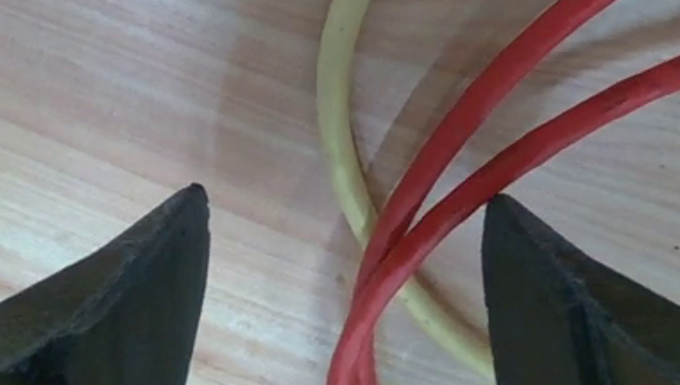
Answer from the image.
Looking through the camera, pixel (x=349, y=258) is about 174 millimetres away.
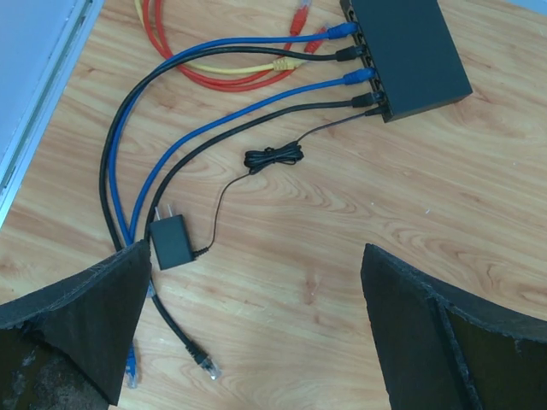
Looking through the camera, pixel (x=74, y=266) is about 366 millimetres away.
